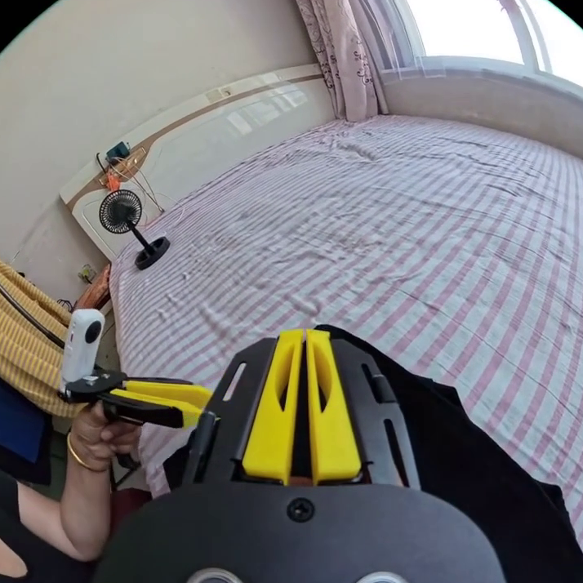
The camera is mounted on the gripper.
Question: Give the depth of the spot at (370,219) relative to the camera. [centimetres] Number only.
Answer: 69.1

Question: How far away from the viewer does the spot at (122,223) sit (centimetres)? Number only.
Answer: 105.9

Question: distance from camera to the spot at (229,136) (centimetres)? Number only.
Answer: 175.7

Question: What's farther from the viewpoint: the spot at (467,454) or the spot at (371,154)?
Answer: spot at (371,154)

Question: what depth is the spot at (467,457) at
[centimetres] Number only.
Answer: 19.2

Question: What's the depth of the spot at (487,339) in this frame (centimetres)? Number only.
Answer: 30.2

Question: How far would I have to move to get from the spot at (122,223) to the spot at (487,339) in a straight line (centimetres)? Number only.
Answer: 153.5

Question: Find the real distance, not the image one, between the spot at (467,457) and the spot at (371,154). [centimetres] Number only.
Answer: 138.1

